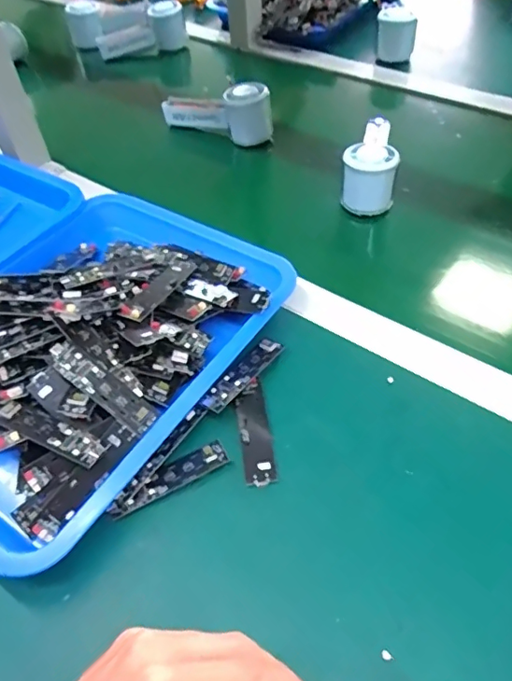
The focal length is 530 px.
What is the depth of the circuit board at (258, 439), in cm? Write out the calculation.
Edge pixels: (251, 383), (265, 486)
Actual size: about 8.0 cm
Size in pixels = sqrt((265 - 251)^2 + (486 - 383)^2) = 104 px
Depth = focal length * actual size / size in pixels = 530 * 8.0 / 104 = 40.8 cm
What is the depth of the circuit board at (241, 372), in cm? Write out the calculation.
Edge pixels: (207, 410), (275, 341)
Actual size: about 7.9 cm
Size in pixels = sqrt((275 - 207)^2 + (410 - 341)^2) = 97 px
Depth = focal length * actual size / size in pixels = 530 * 7.9 / 97 = 43.2 cm
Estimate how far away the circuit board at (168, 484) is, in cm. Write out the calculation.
Edge pixels: (107, 511), (226, 452)
Actual size: about 9.6 cm
Size in pixels = sqrt((226 - 107)^2 + (511 - 452)^2) = 133 px
Depth = focal length * actual size / size in pixels = 530 * 9.6 / 133 = 38.3 cm
